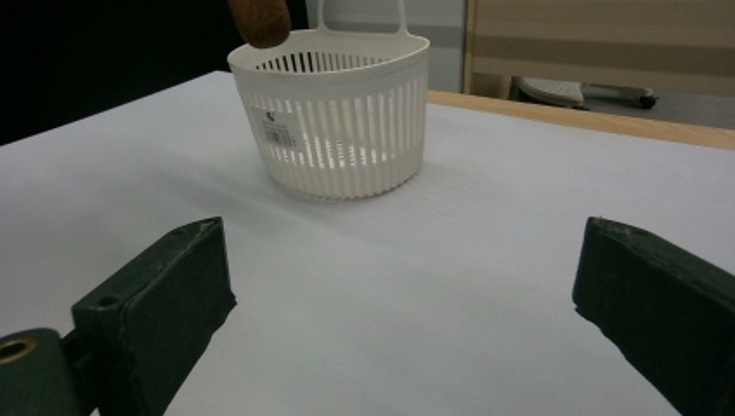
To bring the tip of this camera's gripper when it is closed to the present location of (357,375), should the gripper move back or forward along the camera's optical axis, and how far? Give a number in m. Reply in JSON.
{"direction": "forward", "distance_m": 0.064}

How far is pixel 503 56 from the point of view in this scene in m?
1.368

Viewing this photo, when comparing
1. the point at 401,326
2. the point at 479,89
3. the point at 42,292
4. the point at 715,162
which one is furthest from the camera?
the point at 479,89

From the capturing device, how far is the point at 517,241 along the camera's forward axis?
0.789ft

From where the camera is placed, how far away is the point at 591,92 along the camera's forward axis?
1875 mm

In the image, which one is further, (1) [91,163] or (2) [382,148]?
(1) [91,163]

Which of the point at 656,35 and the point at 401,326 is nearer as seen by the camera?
the point at 401,326

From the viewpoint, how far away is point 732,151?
302 millimetres

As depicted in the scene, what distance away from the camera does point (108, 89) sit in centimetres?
97.9

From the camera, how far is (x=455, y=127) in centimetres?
38.6

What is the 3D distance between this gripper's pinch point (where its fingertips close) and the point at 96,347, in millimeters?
76

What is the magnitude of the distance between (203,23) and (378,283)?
4.043 ft

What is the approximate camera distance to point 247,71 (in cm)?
25.4

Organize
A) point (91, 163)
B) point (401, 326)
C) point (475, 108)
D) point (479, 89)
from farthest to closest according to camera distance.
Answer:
point (479, 89) > point (475, 108) > point (91, 163) > point (401, 326)

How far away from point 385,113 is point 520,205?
11.7 cm

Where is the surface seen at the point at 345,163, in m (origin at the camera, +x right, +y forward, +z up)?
(-0.015, 0.273, 0.031)

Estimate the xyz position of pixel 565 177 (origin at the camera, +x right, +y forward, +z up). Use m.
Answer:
(0.157, 0.295, 0.023)

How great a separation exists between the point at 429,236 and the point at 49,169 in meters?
0.406

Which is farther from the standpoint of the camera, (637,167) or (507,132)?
(507,132)

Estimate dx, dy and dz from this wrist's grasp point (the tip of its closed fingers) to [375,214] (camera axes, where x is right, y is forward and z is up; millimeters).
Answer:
(-3, 166, 2)

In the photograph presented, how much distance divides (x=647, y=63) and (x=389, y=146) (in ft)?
4.176

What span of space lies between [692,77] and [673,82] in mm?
43

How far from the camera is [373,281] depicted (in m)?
0.224

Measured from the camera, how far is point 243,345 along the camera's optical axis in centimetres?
19.5

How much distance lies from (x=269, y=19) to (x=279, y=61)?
15.3cm

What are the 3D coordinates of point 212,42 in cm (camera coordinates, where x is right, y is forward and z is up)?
(-49.5, 120.2, 52.9)

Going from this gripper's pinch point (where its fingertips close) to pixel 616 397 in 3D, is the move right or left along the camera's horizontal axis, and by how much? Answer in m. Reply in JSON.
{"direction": "right", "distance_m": 0.096}
